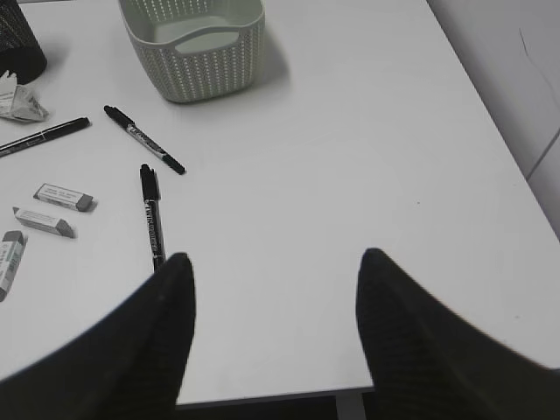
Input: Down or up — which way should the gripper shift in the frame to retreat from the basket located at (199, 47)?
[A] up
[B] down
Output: B
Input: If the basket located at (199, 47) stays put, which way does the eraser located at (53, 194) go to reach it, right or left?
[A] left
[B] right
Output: B
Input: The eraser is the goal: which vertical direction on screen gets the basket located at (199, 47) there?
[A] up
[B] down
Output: B
